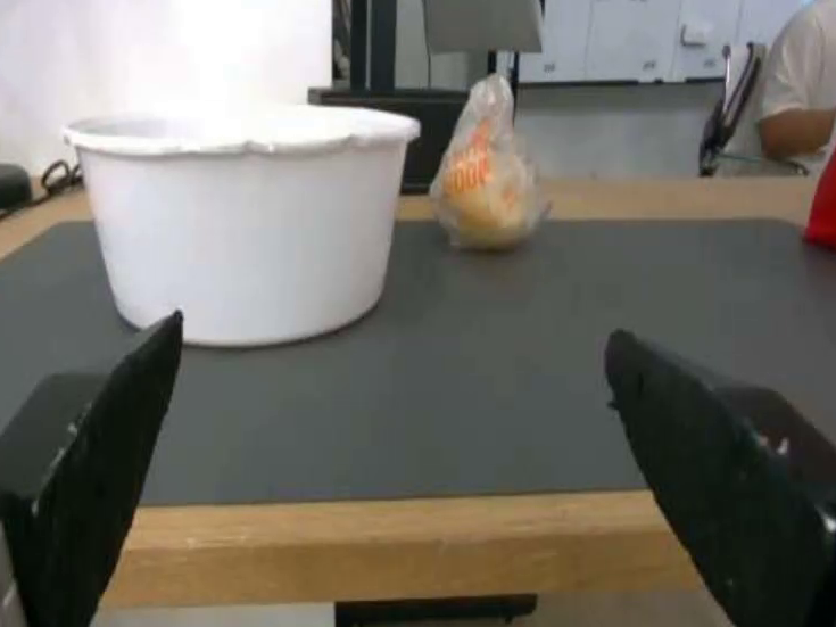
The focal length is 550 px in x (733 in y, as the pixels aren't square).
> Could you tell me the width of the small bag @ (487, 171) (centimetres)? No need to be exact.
8 centimetres
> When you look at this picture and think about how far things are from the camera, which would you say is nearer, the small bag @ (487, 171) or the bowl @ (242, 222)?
the bowl
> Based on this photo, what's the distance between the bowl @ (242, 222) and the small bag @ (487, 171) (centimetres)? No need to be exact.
24 centimetres
